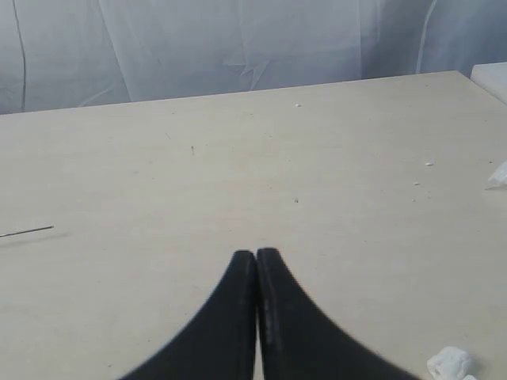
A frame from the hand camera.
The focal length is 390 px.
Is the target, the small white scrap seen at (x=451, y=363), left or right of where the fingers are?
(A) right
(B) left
A
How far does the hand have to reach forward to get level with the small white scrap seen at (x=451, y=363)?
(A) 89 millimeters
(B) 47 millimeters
A
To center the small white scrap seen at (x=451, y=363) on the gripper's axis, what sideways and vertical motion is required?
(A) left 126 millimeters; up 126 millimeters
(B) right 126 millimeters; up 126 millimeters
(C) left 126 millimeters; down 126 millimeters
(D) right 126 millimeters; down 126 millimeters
D
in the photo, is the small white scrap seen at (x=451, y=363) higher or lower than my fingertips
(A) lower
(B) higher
A
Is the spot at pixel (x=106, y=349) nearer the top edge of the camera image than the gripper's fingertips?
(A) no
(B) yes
A
